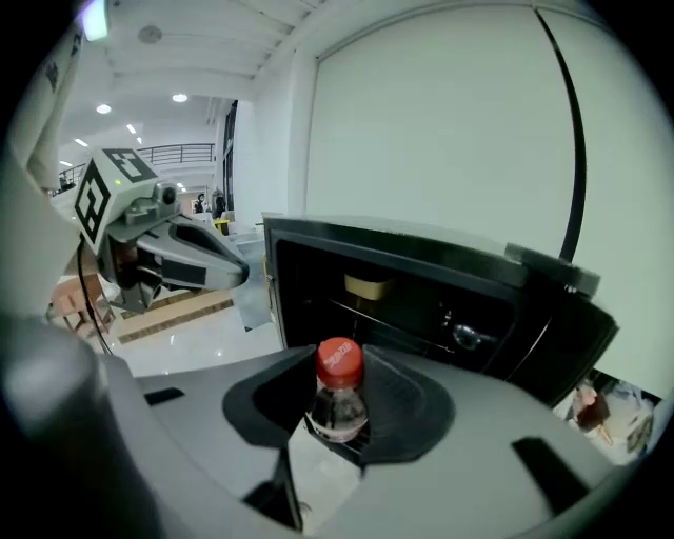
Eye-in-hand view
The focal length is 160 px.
distance from camera to point (249, 199)	2128mm.
farthest of point (244, 354) and point (215, 191)	Point (215, 191).
point (354, 141) z-depth	956mm.
point (252, 208) depth value	2084mm.
point (411, 139) distance to camera	711mm.
camera-to-point (440, 213) distance	737mm.
3D distance between point (215, 191) and point (440, 213)	7111mm.
